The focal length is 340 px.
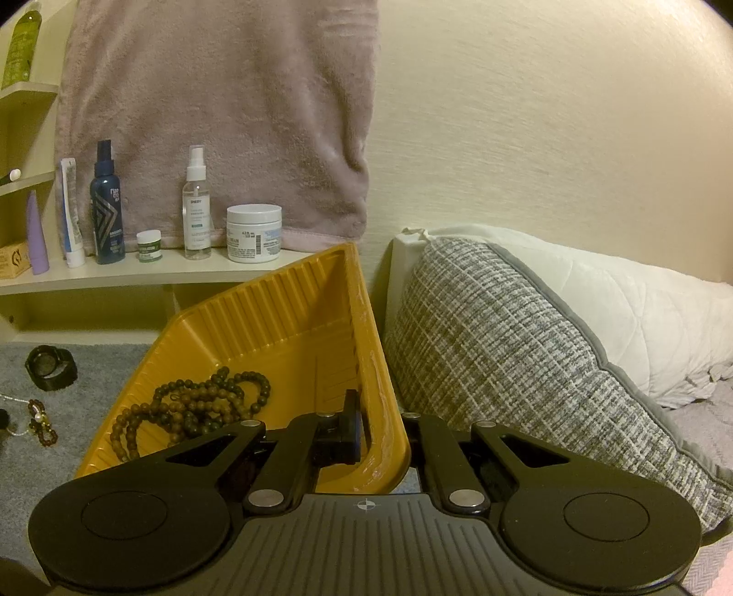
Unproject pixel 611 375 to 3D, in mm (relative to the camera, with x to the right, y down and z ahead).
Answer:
(179, 43, 201)

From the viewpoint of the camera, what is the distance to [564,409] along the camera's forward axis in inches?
7.65

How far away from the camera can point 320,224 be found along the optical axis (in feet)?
1.352

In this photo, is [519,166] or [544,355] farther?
[519,166]

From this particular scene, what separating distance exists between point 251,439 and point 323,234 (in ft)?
1.203

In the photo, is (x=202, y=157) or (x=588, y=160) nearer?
(x=202, y=157)

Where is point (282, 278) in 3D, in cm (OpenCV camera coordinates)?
(-8.3, -3.7, 32.5)

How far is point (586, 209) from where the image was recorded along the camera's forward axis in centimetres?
55.2

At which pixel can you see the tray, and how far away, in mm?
(367, 330), 159 mm

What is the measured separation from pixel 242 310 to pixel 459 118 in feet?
1.319

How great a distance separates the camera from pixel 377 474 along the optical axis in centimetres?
8.7

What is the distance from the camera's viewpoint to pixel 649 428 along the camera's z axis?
0.517 ft

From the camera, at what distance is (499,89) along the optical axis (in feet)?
1.366

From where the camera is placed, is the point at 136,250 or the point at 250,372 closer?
the point at 250,372

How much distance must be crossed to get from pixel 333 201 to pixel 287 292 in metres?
0.143

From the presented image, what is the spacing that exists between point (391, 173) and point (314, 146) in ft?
0.427

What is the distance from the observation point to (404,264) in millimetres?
455

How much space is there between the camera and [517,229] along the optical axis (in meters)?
0.539
